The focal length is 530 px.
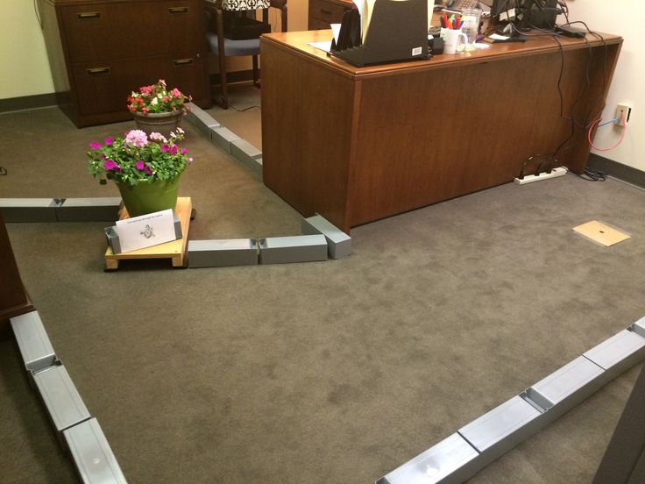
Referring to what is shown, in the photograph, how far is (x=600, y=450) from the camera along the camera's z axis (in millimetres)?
1499

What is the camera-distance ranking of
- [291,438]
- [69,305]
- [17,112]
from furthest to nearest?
[17,112], [69,305], [291,438]

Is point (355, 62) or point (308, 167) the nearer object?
point (355, 62)

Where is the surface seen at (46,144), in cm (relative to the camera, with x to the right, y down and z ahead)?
(-171, -61, 330)

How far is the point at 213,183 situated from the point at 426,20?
4.53ft

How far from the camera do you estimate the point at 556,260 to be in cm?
234

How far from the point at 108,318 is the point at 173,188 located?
0.61m

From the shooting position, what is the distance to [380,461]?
144cm

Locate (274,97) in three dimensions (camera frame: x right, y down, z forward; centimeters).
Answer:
(-23, -69, 256)

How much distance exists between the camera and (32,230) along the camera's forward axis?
7.89 ft

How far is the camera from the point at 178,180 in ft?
7.34

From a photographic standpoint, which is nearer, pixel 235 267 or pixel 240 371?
pixel 240 371

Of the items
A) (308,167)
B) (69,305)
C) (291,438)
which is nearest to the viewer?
(291,438)

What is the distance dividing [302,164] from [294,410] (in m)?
1.27

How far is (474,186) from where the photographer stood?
285 centimetres

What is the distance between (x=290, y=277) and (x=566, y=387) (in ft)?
3.51

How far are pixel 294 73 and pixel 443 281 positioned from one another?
3.67 ft

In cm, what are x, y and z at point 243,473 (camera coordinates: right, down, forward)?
(-21, 61, 139)

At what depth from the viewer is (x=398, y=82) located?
7.33ft

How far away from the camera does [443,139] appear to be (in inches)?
100

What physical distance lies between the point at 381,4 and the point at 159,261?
1.35 m

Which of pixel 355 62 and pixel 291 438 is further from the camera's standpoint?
pixel 355 62

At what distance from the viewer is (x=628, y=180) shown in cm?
306
